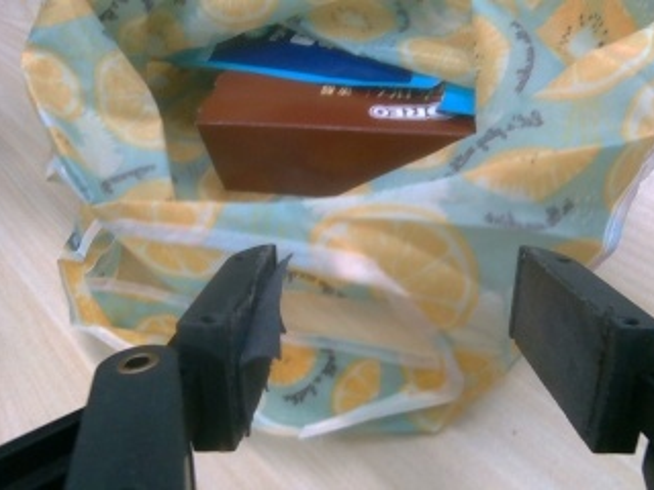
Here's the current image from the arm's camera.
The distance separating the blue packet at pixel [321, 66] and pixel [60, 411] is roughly 20.0 cm.
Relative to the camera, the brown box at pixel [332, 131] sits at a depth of 20.5 cm.
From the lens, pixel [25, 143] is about 31.5 cm away.
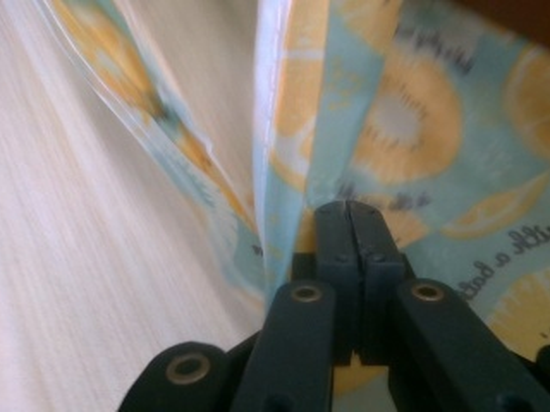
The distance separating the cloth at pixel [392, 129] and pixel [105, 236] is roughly 9.5 cm.
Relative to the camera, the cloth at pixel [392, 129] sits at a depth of 10.9 cm.
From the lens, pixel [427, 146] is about 10.7 cm away.
